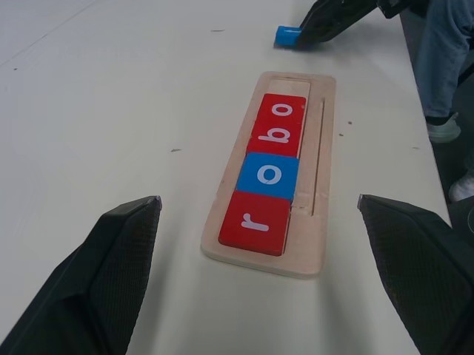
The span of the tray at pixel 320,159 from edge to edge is 6.5 centimetres.
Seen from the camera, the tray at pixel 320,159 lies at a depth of 18.8 centimetres.
